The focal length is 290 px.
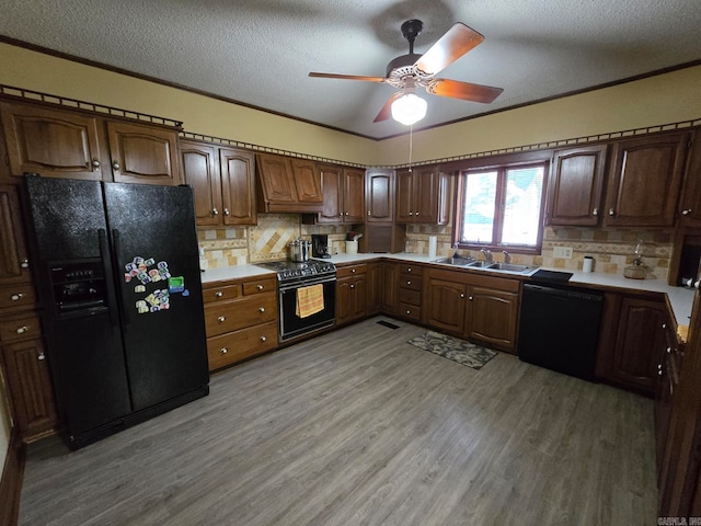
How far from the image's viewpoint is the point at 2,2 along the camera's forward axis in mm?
1684

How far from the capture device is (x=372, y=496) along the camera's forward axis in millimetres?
1529

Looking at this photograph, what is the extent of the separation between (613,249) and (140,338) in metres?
4.15

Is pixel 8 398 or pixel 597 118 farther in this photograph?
pixel 597 118

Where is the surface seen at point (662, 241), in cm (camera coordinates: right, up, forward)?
(277, 19, 257)

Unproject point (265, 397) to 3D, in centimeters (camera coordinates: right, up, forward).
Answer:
(-69, -110, 236)

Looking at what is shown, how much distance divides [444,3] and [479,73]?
101cm

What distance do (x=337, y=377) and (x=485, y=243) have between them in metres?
2.50

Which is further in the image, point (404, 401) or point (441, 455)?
point (404, 401)

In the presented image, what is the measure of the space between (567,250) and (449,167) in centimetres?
164

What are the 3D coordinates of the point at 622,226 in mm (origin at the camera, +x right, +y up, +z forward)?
(2383, 321, 2529)

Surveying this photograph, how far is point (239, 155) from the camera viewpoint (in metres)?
2.94

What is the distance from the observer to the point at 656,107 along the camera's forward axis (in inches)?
96.7

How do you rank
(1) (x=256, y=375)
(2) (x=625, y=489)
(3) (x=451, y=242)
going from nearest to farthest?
(2) (x=625, y=489), (1) (x=256, y=375), (3) (x=451, y=242)

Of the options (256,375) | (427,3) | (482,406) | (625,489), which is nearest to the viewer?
(625,489)

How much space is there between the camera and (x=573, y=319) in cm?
255

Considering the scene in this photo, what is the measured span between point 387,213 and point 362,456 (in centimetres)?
316

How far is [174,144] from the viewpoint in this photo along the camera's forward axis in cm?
220

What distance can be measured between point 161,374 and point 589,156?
159 inches

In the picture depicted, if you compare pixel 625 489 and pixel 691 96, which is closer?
pixel 625 489

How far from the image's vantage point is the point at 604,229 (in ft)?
8.96

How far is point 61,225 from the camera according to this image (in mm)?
1678

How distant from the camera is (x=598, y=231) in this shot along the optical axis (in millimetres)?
2879
